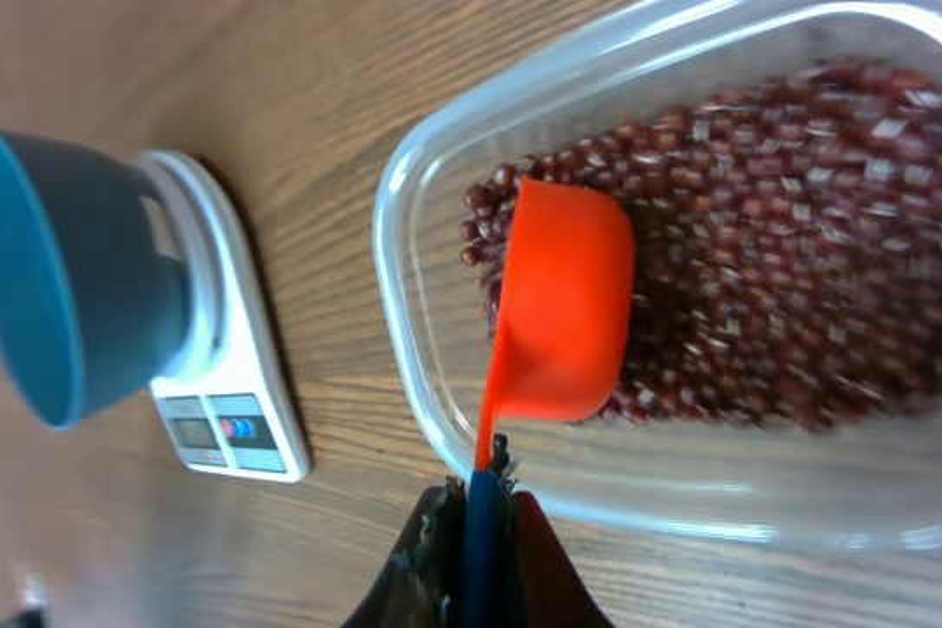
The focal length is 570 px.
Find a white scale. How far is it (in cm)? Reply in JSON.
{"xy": [218, 391], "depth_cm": 36.4}
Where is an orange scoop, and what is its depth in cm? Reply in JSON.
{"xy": [573, 246], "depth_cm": 13.6}
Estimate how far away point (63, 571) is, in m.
0.789
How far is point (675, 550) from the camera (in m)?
0.218
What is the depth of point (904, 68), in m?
0.120
